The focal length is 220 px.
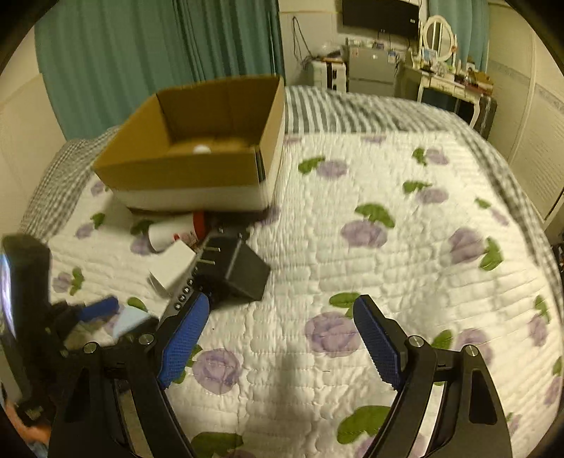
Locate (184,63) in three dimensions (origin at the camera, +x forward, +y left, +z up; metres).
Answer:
(1.446, 0.941, 1.672)

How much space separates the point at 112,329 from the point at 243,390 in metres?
0.166

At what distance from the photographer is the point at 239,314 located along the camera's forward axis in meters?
0.199

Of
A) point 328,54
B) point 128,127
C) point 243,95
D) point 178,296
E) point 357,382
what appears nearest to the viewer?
point 357,382

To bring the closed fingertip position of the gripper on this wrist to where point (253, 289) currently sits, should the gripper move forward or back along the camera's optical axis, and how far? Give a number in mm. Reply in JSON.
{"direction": "forward", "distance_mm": 68}

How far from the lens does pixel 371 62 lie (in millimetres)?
1194

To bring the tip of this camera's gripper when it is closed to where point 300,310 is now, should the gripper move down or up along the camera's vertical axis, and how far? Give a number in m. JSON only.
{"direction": "down", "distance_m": 0.031}

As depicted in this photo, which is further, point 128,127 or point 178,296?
point 128,127

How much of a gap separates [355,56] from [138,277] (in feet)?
6.160

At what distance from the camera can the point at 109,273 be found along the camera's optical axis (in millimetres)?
217

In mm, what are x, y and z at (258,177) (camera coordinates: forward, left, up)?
(198, 21, 56)

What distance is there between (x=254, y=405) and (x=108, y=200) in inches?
14.84

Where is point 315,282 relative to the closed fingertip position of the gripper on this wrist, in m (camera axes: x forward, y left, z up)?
(0.077, -0.032, -0.008)

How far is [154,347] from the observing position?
0.066 m

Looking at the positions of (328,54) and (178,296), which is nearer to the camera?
(178,296)

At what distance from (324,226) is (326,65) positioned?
5.475 feet

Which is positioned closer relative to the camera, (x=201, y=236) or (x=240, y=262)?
(x=240, y=262)

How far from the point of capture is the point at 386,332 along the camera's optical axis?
0.257 feet

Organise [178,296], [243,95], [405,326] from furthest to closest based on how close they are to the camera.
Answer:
[243,95]
[178,296]
[405,326]

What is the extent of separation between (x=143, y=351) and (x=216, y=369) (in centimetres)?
12.3

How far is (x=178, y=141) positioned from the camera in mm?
355

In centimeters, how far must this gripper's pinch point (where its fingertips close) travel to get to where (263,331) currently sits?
7.5

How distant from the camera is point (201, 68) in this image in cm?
159.6

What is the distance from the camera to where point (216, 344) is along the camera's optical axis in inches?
7.04

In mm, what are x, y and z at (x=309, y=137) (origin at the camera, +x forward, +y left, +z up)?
(338, -47, 167)

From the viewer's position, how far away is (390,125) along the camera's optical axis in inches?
12.99

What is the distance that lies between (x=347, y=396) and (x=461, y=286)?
5.55 inches
